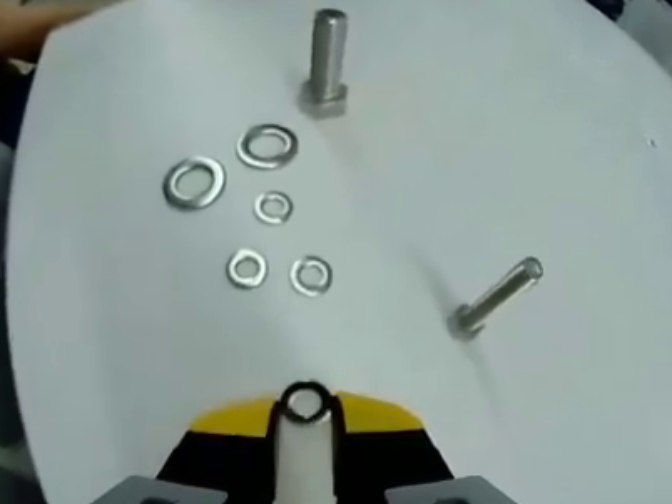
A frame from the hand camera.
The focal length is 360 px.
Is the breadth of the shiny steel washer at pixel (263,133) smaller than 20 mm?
No
